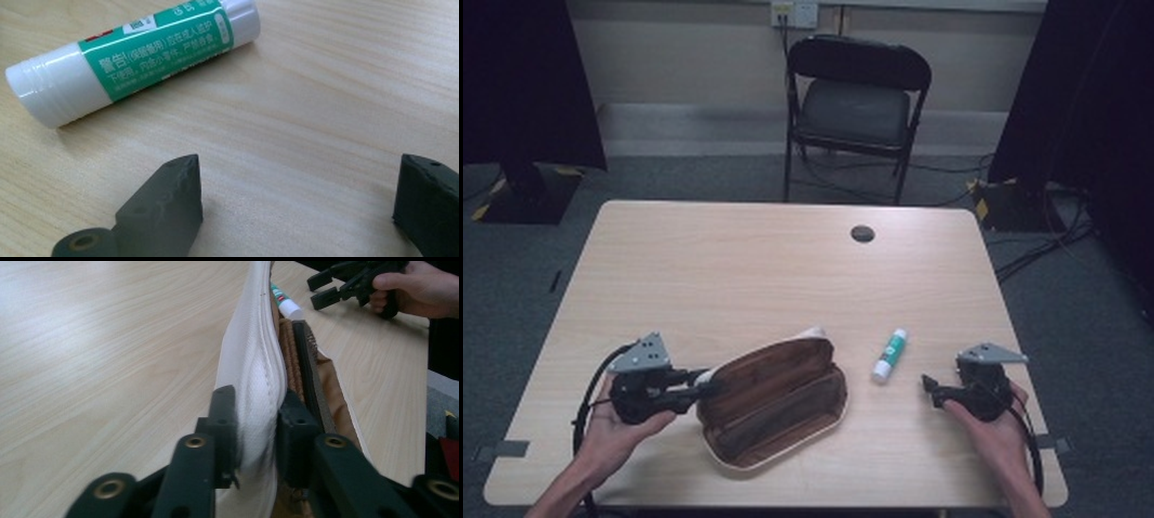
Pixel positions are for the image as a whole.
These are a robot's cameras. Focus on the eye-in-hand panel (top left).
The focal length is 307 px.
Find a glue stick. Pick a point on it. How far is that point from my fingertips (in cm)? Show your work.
Where the fingertips would meet: at (296, 180), depth ≈ 11.2 cm
Glue stick: at (133, 55), depth ≈ 11.8 cm
Ahead = object depth − fingertip depth = 11.8 − 11.2 = 0.6 cm
Right of the fingertips ≈ -6.3 cm
Down from the fingertips ≈ -4.8 cm
Distance = √(ahead² + right² + down²) = √(0.6² + (-6.3)² + (-4.8)²) = 7.9 cm
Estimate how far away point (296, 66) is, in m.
0.145
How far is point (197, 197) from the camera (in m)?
0.091
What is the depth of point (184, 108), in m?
0.132
